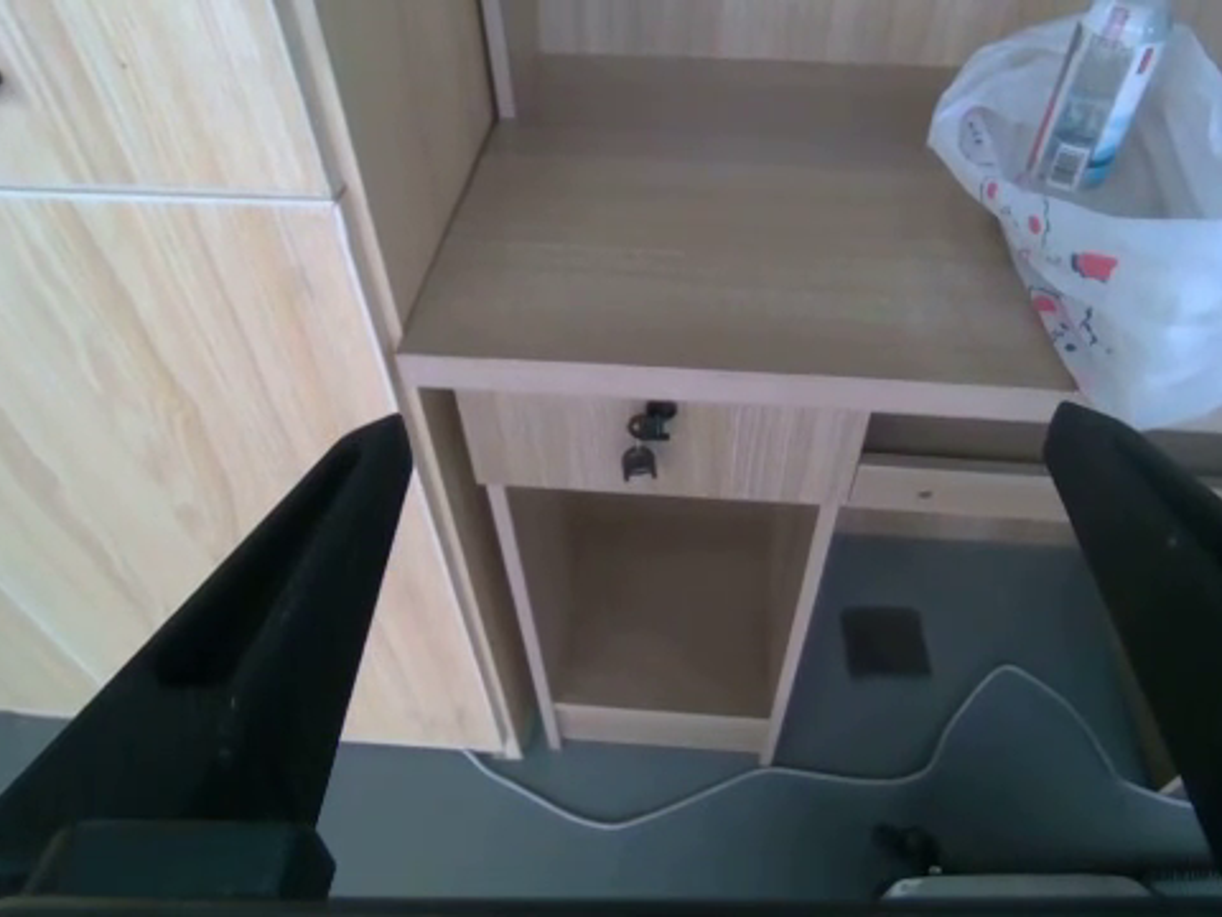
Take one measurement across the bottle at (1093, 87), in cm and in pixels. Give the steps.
Physical size ≈ 5.1 cm
Edges: (1061, 75), (1137, 103)
Apparent size = √((1137 - 1061)² + (103 - 75)²) = 81 px
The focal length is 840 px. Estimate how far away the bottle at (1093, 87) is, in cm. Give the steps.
Depth = focal length × physical size / apparent size = 840 × 5.1 / 81 = 52.9 cm
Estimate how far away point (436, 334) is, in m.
0.53
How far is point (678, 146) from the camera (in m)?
0.68
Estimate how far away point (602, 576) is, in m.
1.03
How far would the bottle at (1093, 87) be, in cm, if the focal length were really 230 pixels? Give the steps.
Depth = focal length × physical size / apparent size = 230 × 5.1 / 81 = 14.5 cm
